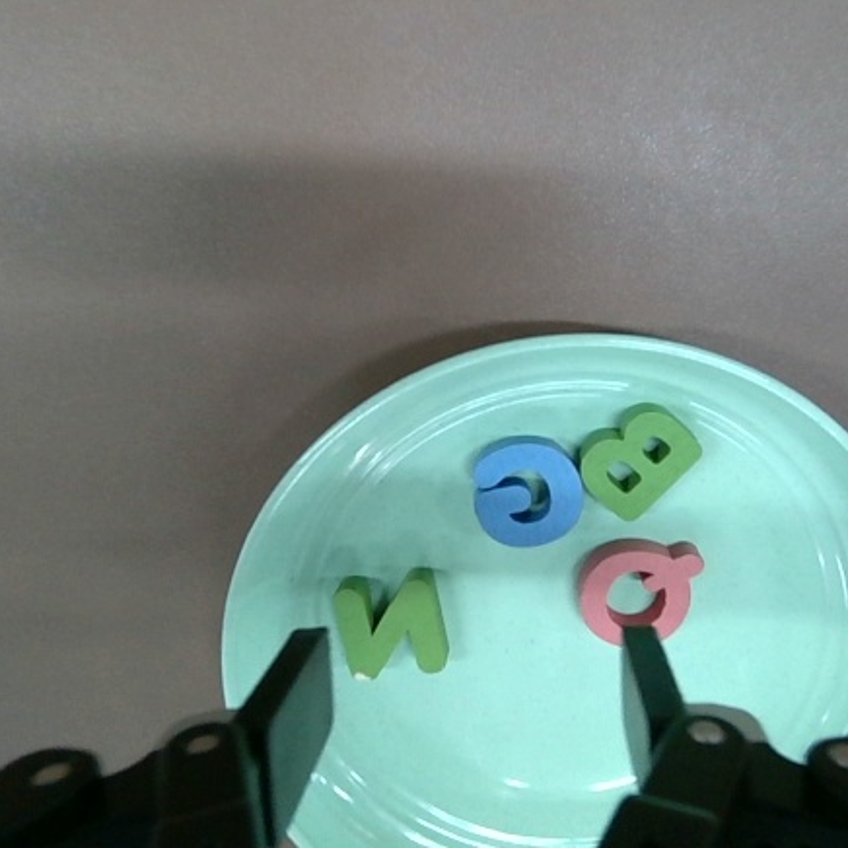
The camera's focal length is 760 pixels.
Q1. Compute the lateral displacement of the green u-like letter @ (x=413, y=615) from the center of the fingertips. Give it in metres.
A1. Left by 0.021 metres.

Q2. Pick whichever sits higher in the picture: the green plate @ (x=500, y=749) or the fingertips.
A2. The fingertips.

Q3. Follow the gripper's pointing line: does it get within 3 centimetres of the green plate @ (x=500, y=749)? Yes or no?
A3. No.

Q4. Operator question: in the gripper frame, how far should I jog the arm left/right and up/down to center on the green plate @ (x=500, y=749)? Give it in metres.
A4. Right by 0.004 metres, down by 0.063 metres.

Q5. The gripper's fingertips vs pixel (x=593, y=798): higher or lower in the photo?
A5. Higher.

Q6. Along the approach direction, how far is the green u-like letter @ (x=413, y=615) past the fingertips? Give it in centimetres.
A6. About 5.3 centimetres.

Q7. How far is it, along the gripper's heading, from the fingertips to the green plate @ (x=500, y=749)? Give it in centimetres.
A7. About 6.5 centimetres.

